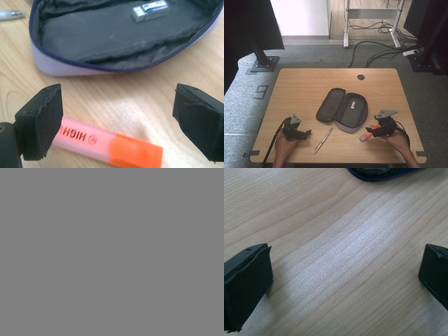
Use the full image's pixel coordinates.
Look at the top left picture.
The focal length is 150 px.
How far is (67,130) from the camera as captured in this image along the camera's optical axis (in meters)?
0.12

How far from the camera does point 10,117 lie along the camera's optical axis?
0.14 meters

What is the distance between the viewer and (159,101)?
0.15m

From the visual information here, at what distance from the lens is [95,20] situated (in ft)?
0.64

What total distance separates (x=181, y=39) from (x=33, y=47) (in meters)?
0.15

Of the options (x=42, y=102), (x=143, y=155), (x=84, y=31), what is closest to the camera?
(x=42, y=102)

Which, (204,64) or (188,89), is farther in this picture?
(204,64)

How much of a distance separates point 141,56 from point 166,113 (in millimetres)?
64

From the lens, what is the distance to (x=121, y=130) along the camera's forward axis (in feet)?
0.46

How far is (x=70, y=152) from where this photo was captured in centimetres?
13.0

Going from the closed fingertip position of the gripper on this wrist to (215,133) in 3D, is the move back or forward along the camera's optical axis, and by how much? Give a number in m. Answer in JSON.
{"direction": "back", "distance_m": 0.046}

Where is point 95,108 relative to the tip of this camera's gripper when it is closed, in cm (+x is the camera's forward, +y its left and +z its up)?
(3.7, 2.0, -1.7)

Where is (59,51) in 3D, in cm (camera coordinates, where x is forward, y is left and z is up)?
(16.3, 5.7, 3.5)

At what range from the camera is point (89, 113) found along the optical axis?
14.7 centimetres

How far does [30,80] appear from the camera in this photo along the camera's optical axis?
0.16 meters

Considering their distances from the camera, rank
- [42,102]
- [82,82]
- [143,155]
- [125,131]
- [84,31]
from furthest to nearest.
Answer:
1. [84,31]
2. [82,82]
3. [125,131]
4. [143,155]
5. [42,102]

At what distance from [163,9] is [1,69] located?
0.674 feet

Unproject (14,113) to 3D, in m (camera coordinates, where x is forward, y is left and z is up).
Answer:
(0.143, 0.095, -0.028)

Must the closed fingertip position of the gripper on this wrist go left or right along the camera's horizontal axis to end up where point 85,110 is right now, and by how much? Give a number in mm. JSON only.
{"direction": "left", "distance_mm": 30}

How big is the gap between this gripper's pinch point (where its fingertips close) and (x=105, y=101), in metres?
0.04

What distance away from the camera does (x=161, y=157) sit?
120mm

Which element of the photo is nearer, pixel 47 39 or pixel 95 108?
pixel 95 108

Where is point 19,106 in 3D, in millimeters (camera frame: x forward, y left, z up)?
(147, 93, -22)

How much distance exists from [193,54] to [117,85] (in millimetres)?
100

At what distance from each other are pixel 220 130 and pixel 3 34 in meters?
0.24

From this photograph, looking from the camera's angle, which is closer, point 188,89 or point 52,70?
point 188,89

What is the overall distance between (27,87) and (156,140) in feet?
0.45
